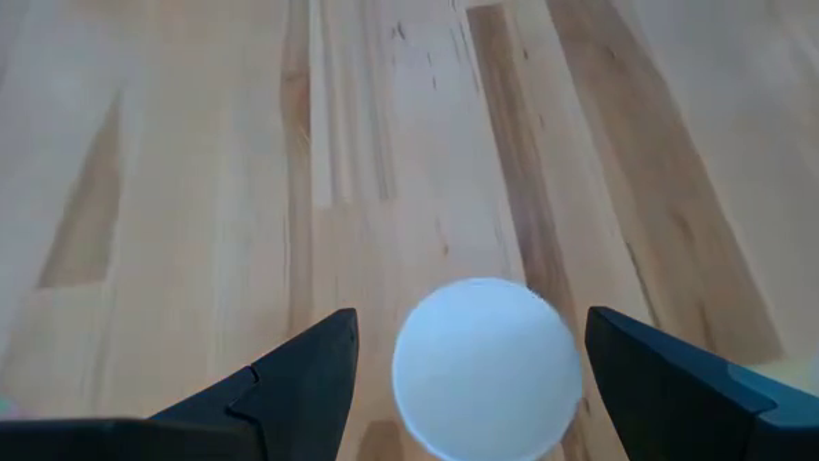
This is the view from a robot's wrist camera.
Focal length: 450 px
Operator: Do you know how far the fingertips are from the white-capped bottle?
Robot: 1.1 cm
